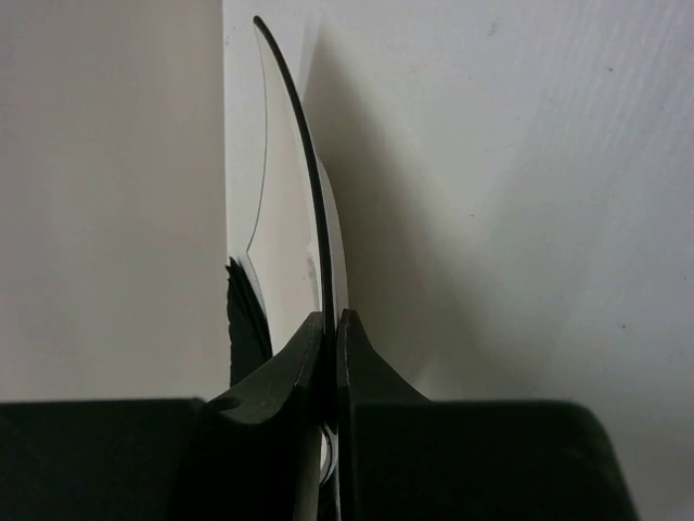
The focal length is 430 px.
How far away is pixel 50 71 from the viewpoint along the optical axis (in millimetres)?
447

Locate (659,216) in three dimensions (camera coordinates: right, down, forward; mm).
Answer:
(67, -10, 92)

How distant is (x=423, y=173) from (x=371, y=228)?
53 mm

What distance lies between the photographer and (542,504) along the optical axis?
0.029 metres

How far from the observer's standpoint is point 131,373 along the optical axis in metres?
0.688

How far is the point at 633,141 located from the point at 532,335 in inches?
2.34

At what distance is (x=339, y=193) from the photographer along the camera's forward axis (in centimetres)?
24.8

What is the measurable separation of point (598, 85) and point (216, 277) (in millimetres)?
624

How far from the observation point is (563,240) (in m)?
0.115

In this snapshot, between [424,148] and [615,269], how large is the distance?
0.288ft

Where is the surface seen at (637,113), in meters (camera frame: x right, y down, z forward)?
(0.064, -0.033, 0.093)

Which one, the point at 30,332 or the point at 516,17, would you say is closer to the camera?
the point at 516,17

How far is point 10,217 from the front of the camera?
0.500 meters

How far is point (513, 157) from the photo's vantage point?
0.127 m

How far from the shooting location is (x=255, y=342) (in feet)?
1.517

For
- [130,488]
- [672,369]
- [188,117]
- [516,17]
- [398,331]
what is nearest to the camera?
[130,488]

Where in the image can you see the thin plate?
(315, 195)

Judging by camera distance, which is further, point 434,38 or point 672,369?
point 434,38
